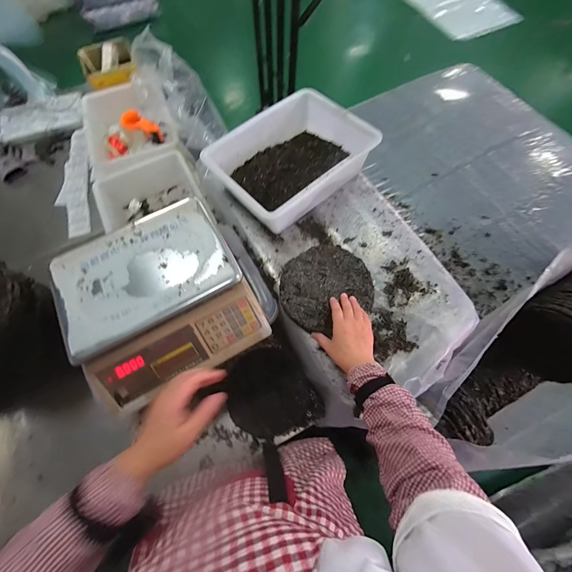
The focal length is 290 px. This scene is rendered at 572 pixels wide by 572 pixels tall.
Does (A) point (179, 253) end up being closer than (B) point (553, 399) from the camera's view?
Yes

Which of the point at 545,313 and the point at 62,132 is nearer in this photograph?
the point at 545,313

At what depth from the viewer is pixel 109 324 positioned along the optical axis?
513 mm

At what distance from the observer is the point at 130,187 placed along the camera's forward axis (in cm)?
91.0

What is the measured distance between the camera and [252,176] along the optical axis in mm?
747

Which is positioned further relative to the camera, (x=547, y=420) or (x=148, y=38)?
(x=148, y=38)

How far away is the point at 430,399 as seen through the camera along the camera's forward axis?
0.569m

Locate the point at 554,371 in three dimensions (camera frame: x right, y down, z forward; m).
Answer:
(0.650, 0.206, 0.705)

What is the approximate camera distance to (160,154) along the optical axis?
916 mm

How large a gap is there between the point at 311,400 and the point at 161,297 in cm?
42.1

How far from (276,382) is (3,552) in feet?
1.630

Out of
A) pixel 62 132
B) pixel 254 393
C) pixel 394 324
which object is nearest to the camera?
pixel 394 324

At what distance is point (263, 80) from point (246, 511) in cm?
177.6

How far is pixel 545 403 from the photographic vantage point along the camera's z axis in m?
0.684

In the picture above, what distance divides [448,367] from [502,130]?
32.49 inches

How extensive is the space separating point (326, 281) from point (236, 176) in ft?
1.236

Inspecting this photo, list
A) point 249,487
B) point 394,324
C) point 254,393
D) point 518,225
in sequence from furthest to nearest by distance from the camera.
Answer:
point 518,225 > point 254,393 > point 394,324 > point 249,487

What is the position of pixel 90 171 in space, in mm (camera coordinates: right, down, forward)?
(-678, -398, 1010)

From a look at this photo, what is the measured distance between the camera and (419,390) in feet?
1.819

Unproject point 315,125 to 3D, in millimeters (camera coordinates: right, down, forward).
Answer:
(83, -446, 811)

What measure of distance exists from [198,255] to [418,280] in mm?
476

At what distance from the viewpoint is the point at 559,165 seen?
87.0 cm

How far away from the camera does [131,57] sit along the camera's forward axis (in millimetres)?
1135
